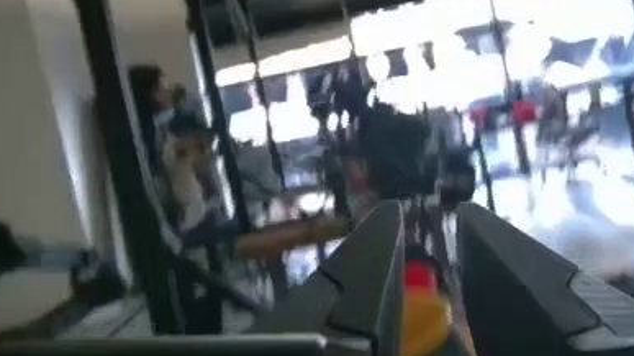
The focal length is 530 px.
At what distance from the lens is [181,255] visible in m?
0.81

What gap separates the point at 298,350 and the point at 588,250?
3671 millimetres

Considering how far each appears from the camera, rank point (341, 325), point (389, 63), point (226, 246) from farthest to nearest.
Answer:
point (389, 63)
point (226, 246)
point (341, 325)

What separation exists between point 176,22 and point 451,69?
7.709 feet

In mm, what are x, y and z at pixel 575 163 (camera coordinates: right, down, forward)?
(2308, -123, 4499)

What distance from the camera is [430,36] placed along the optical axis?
15.138ft

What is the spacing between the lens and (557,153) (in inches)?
177.76

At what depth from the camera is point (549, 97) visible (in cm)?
445.4

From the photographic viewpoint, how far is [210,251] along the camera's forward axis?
1.99 m

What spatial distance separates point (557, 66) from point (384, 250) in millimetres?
4904

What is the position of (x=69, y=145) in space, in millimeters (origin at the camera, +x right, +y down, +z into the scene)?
(-1835, -259, 4280)

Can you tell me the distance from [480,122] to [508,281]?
479.6 centimetres

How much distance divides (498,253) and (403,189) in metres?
0.58

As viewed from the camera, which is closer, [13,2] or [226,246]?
[226,246]

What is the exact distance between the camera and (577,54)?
14.268 ft

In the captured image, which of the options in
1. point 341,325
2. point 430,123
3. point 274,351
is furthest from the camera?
point 430,123

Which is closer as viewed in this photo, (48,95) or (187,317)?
(187,317)

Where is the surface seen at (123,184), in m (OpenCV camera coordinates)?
(-0.266, 0.007, 0.793)

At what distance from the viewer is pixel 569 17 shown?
432.1 cm

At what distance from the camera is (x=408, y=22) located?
15.190ft

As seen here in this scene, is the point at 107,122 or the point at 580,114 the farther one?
the point at 580,114

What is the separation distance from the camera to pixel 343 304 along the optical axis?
68 mm

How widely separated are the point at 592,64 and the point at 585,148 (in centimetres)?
74.1
